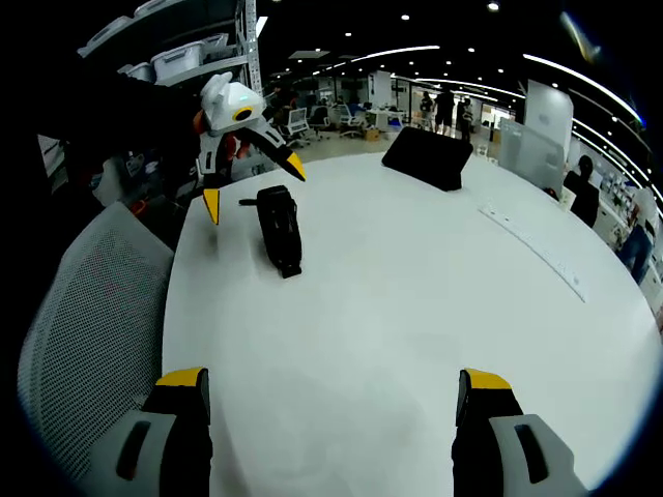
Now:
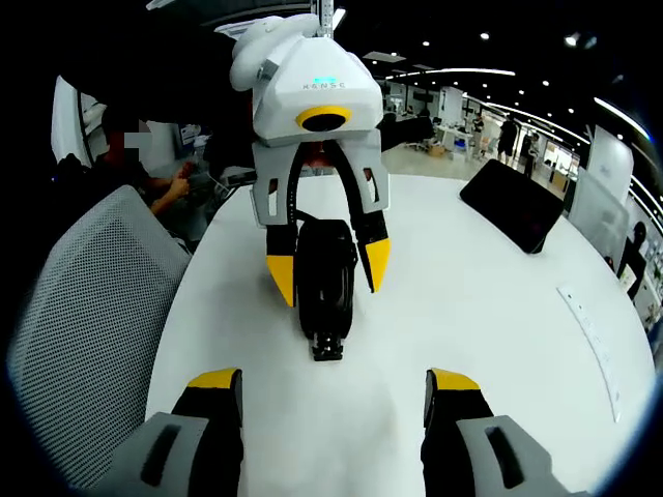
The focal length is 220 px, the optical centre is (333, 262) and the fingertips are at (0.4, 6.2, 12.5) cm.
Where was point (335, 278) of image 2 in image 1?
[283, 214]
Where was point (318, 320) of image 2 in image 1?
[280, 248]
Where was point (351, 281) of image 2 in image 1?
[294, 219]
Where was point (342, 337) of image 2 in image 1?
[299, 260]
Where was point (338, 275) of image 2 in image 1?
[285, 213]
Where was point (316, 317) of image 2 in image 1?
[280, 248]
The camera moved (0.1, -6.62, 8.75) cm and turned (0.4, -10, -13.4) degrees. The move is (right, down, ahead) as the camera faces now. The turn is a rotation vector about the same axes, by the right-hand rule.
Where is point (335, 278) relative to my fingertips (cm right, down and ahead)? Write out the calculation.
In image 1: (283, 214)
Lens distortion: small
With the camera's turn undone = (283, 214) rotated by (-0.4, 10, 13.4) degrees = (334, 211)
Shift in y = 211 - 278 = -67 px
Pixels from centre = 211 - 262 = -51 px
Depth = (focal length · move down - pixels from centre · move ahead) / shift = (220 · (-6.62) - (-51) · 8.75) / (-67) = (-1456.4 - (-446.25)) / (-67) = -1010.15 / (-67) = 15.1 cm
Right of the camera = (x - centre x) · depth / focal length = (335 - 333) · 15.1 / 220 = 0.1 cm
Down from the camera = (y - centre y) · depth / focal length = (278 - 262) · 15.1 / 220 = 1.1 cm
Offset = (right, down, depth) - fingertips = (0.1, 1.1, 15.1) - (0.4, 6.2, 12.5) = (-0.3, -5.1, 2.6) cm
Between the fingers? no
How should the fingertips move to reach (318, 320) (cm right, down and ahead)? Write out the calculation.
In image 1: (280, 248)
Lens distortion: small
With the camera's turn undone = (280, 248) rotated by (-0.4, 10, 13.4) degrees = (323, 243)
Shift in y = 243 - 320 = -77 px
Pixels from centre = 243 - 262 = -19 px
Depth = (focal length · move down - pixels from centre · move ahead) / shift = (220 · (-6.62) - (-19) · 8.75) / (-77) = (-1456.4 - (-166.25)) / (-77) = -1290.15 / (-77) = 16.8 cm
Right of the camera ≈ -1.2 cm
Down from the camera ≈ 4.6 cm
Offset = (right, down, depth) - fingertips = (-1.2, 4.6, 16.8) - (0.4, 6.2, 12.5) = (-1.6, -1.6, 4.3) cm
Between the fingers? no
